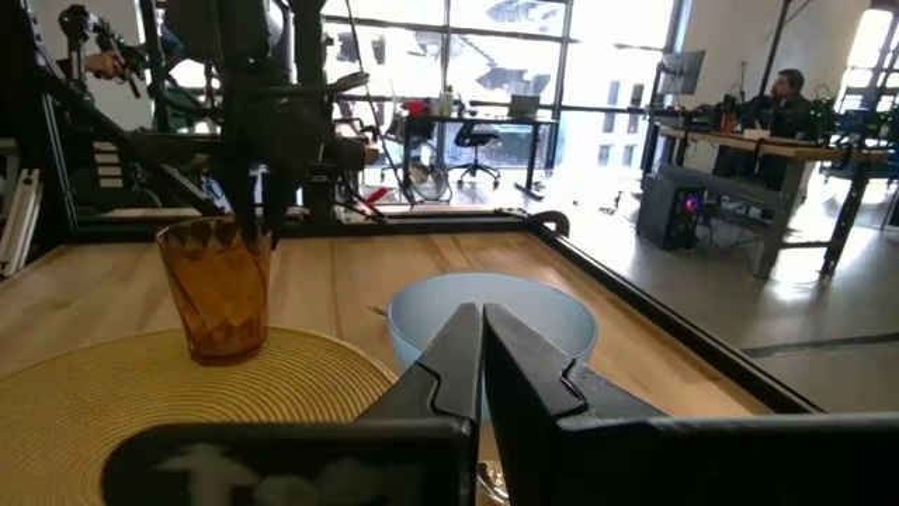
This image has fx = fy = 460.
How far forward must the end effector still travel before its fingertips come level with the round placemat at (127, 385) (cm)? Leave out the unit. 20.7
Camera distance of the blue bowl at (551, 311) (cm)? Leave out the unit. 42.2
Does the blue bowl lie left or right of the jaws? right
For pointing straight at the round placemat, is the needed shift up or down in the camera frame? down
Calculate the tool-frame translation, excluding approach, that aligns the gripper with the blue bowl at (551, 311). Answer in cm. 8.6 to the right / 14.5 down
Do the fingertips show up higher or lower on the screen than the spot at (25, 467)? higher
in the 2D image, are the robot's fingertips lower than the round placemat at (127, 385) no
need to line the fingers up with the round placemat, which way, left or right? left
